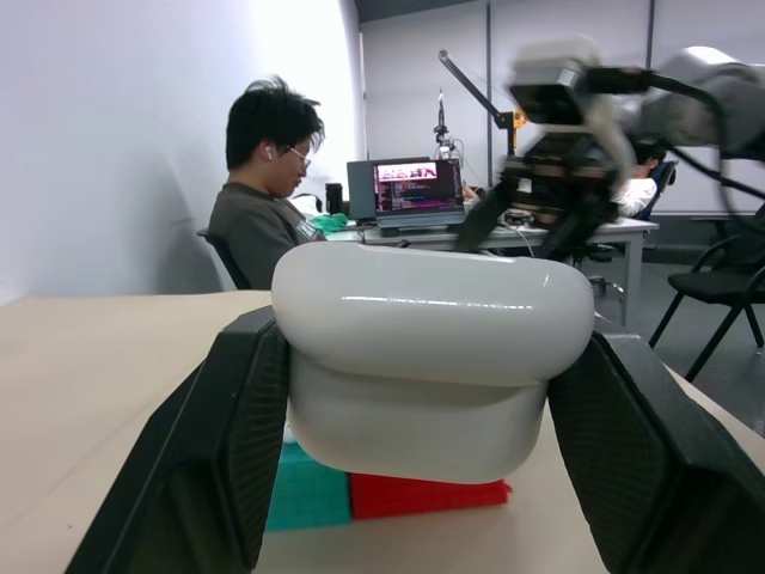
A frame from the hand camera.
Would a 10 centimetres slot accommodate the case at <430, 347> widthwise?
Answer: yes
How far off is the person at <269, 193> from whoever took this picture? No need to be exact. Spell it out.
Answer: one hundred ten centimetres
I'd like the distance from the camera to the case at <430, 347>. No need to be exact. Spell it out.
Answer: seven centimetres
